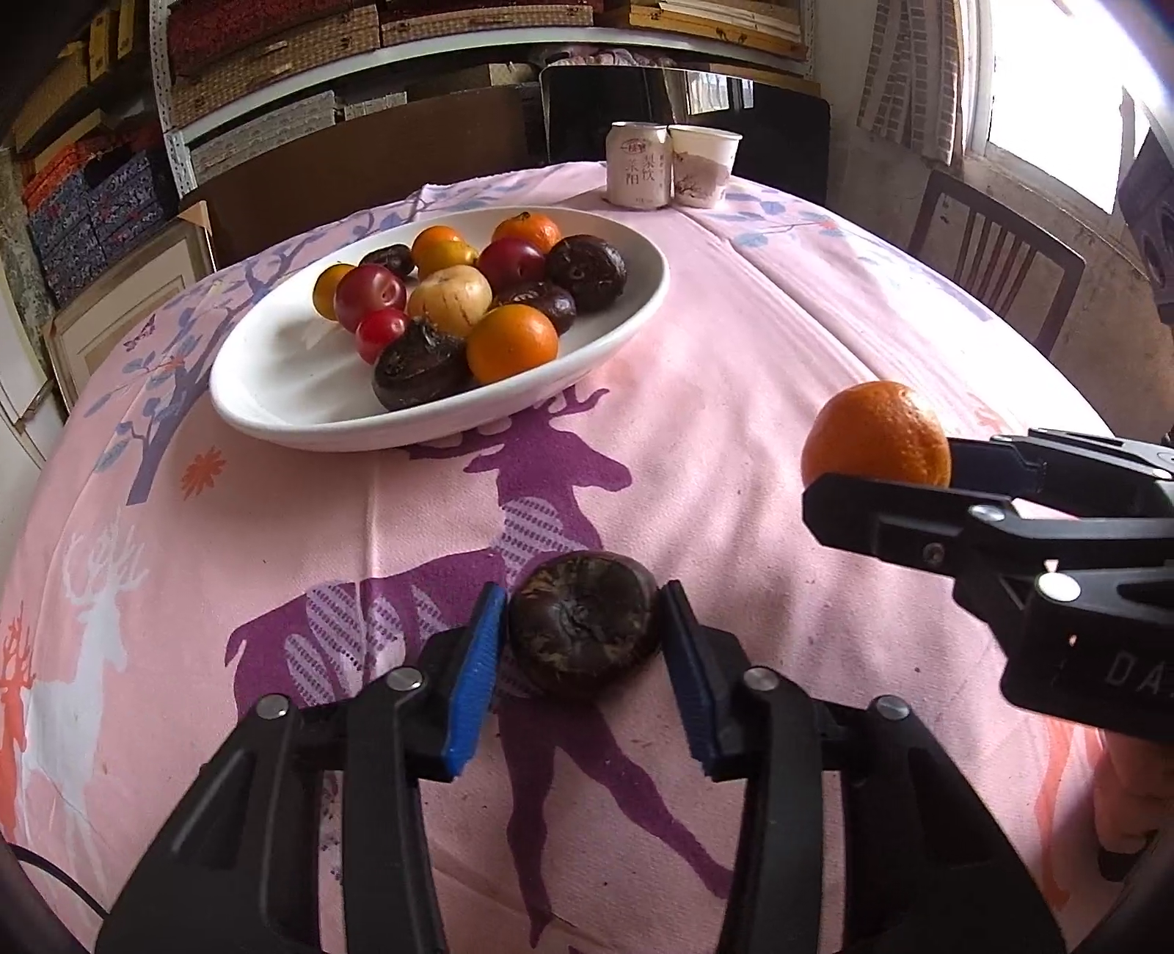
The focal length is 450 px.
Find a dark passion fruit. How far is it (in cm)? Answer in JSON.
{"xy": [582, 630], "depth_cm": 10.8}
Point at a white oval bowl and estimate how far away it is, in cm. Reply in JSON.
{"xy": [257, 400], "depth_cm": 17.8}
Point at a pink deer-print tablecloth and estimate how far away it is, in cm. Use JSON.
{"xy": [734, 352], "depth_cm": 21.6}
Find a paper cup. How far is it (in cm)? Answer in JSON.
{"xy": [700, 166], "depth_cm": 34.7}
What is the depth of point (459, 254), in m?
0.223
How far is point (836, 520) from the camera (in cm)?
9.4
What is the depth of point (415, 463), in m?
0.171
